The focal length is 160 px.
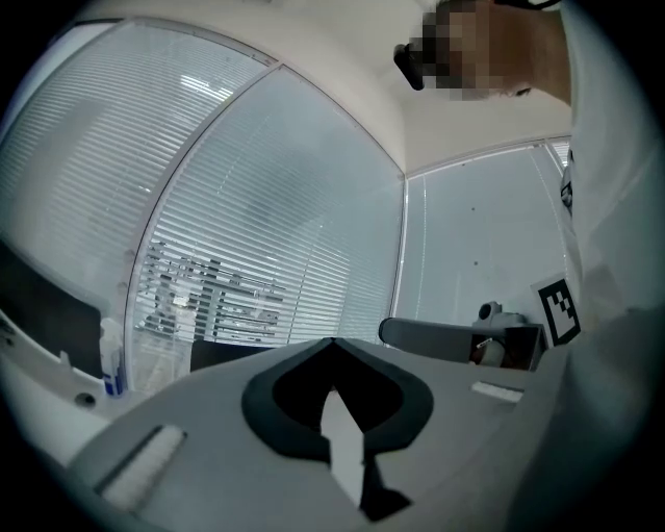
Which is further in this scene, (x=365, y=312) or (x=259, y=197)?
(x=365, y=312)

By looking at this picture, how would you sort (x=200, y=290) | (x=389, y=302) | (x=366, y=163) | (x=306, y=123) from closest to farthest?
(x=200, y=290), (x=306, y=123), (x=366, y=163), (x=389, y=302)

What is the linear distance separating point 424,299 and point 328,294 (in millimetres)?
593

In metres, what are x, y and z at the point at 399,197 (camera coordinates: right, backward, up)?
(0.452, -0.964, 0.466)

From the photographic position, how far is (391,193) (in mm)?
914

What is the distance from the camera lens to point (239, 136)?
0.409m

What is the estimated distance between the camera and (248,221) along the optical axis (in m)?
0.456

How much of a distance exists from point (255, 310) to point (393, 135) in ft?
4.834

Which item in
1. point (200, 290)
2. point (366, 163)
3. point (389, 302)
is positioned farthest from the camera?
point (389, 302)

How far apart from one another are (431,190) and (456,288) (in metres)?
0.725

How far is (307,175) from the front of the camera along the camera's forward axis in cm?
57.5

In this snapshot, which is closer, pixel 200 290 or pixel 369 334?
pixel 200 290

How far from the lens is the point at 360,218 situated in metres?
0.747

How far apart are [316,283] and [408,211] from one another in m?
0.879

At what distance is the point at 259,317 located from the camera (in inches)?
18.92

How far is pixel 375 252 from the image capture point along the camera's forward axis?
2.663 feet

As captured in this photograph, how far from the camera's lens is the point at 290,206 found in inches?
21.27

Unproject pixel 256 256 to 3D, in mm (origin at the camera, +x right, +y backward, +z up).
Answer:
(-245, -477, 30)

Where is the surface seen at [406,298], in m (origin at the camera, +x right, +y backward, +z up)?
(0.462, -0.920, -0.204)

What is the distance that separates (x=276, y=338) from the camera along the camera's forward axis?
510 mm

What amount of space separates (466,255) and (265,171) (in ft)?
3.418

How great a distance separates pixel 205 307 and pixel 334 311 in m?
0.478

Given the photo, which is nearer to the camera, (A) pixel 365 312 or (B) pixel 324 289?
(B) pixel 324 289
